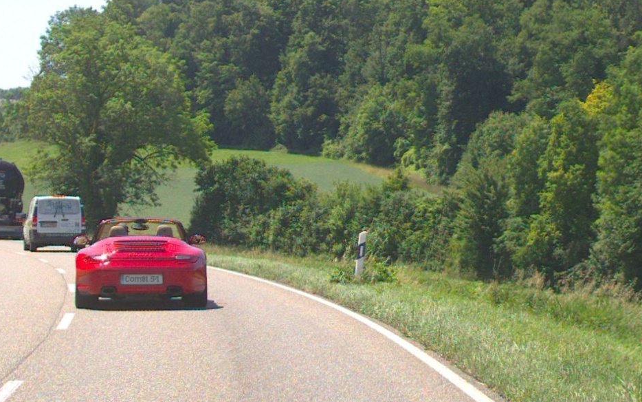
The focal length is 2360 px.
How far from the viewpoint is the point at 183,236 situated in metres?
32.1

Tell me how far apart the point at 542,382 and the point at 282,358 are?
4.53m

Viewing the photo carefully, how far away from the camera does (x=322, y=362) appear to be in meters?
21.8

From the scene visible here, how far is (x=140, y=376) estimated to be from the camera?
2005 cm

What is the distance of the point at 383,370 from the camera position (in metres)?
20.7

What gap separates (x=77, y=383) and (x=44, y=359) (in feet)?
9.01

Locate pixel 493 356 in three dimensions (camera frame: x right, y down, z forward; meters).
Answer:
(1.55, 1.39, 21.19)

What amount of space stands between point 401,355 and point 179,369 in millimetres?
2721

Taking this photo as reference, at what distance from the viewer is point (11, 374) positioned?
20.0 m

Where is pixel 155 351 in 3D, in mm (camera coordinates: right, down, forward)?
(-1638, 1473, 23229)

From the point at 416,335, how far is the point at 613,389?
8406mm

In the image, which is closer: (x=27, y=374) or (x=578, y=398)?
(x=578, y=398)

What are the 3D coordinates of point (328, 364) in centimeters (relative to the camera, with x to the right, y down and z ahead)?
(7, 147, 2129)

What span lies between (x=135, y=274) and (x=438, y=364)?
10874 millimetres

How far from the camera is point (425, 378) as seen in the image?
19.8m

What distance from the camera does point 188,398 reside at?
17824 mm

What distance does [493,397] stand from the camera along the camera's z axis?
710 inches

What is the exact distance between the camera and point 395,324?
28.0 meters

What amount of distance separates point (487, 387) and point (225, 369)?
2937 mm
